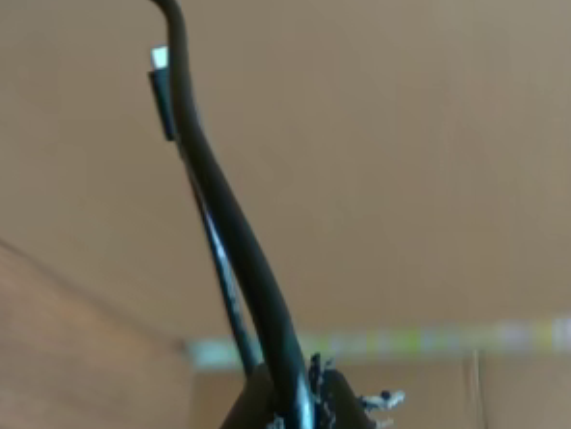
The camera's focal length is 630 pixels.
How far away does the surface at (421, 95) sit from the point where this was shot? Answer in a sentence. Seen from the camera, the surface at (421, 95) lies at a depth of 0.437 metres.
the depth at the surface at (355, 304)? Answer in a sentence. The distance from the camera to the surface at (355, 304) comes out to 0.790 metres.
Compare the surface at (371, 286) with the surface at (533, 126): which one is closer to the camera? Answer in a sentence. The nearer to the camera, of the surface at (371, 286) and the surface at (533, 126), is the surface at (533, 126).
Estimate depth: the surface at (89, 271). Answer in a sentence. Measured from the camera, the surface at (89, 271) is 0.732 metres away.
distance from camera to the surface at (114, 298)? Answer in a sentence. The distance from the camera to the surface at (114, 298) comes out to 0.806 metres.
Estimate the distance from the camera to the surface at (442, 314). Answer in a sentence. The camera is separated from the surface at (442, 314) by 0.806 metres.
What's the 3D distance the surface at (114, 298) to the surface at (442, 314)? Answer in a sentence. The distance from the surface at (114, 298) to the surface at (442, 314) is 0.417 metres.
